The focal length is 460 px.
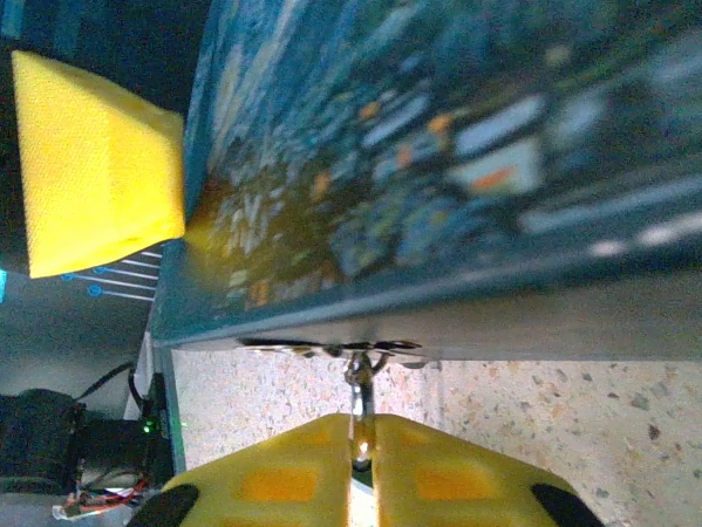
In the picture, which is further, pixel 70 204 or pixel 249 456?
pixel 70 204

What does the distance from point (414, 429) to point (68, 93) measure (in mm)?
106

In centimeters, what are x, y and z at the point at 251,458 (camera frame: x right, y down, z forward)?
(-1.6, 3.1, 7.2)

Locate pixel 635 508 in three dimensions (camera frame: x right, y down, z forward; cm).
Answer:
(5.3, 4.6, 8.3)

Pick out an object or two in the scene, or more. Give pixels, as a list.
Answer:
- padlock [361,384]

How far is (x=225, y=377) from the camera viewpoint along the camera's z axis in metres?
0.321

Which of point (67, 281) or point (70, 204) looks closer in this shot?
point (70, 204)

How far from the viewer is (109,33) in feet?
1.929

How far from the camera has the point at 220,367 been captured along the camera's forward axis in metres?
0.335

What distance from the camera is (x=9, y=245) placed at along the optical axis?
4.98 inches

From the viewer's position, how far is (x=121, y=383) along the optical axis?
0.753m

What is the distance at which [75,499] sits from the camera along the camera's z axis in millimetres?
400

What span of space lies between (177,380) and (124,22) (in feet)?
1.521

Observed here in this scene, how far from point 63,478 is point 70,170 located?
15.10 inches

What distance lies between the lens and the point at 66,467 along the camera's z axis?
386 millimetres

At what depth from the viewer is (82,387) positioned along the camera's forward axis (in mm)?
732

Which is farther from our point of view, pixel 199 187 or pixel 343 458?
pixel 199 187

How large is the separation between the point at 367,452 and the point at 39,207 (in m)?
0.103
